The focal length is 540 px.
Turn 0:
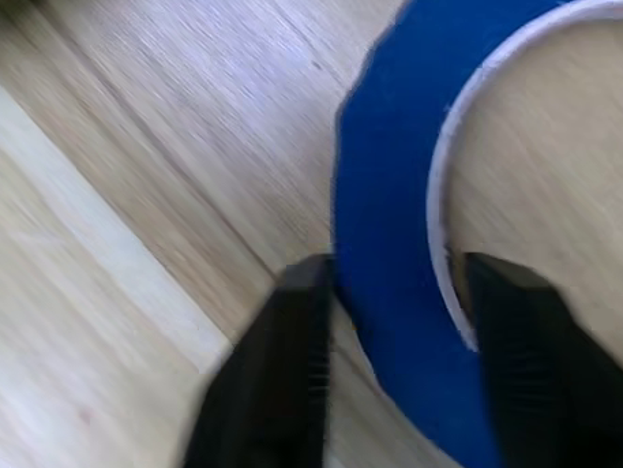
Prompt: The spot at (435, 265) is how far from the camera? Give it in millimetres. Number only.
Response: 100

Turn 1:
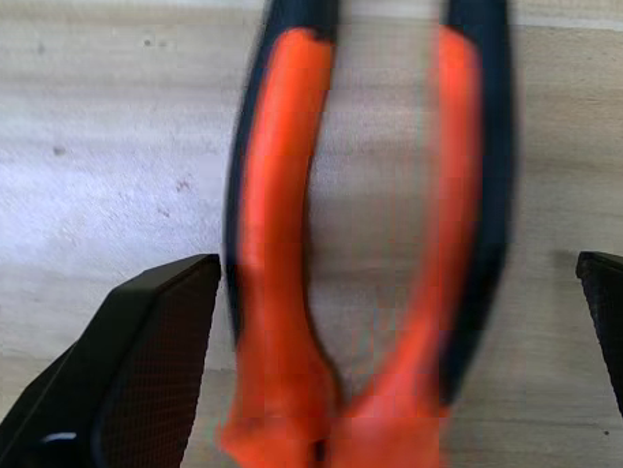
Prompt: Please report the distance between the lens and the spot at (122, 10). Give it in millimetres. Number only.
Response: 118

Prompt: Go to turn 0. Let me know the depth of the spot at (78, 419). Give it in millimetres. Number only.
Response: 124

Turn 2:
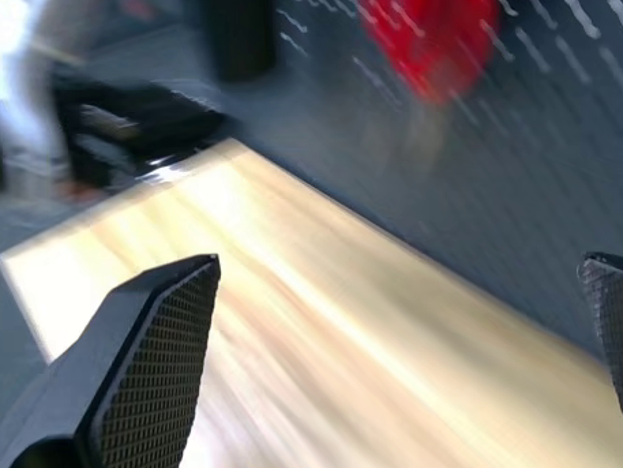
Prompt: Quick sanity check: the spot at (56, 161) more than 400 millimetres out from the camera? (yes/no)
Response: no

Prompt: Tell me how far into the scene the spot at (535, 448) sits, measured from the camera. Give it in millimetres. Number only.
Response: 333

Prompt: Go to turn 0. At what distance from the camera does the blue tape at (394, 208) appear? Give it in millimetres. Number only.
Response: 99

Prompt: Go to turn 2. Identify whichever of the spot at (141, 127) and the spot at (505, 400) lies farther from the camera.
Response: spot at (505, 400)

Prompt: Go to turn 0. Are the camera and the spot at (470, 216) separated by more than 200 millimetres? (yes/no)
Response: no

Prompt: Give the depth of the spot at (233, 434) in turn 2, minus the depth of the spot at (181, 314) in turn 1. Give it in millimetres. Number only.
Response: 289

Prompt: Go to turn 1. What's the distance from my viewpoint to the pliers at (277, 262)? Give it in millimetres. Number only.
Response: 98

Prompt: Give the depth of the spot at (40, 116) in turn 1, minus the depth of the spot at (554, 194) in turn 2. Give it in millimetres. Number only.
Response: -207

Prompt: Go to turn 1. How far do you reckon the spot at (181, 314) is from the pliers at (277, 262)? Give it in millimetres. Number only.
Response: 21

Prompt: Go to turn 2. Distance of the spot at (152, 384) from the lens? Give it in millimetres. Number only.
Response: 74

